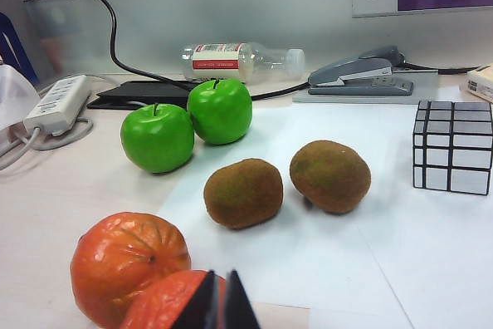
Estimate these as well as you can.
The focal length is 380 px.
<question>What direction, left or right, puts the gripper in line with the green apple at pixel 157,131? Answer in JSON.</question>
<answer>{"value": "left"}</answer>
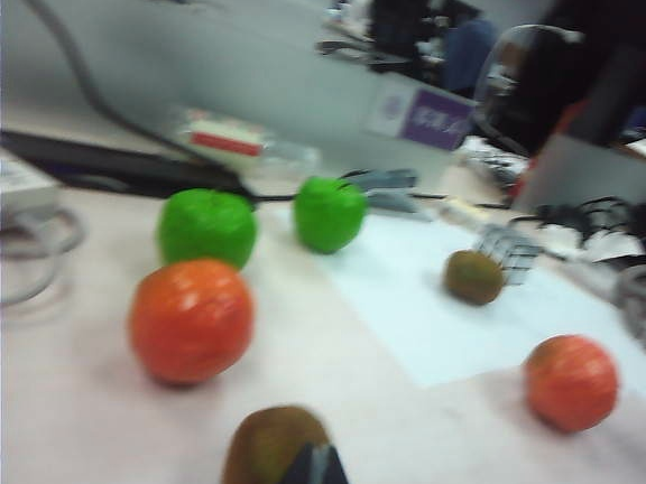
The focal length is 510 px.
<question>What direction, left or right, puts the gripper in line with the white power strip at pixel 28,189? Answer in JSON.</question>
<answer>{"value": "left"}</answer>
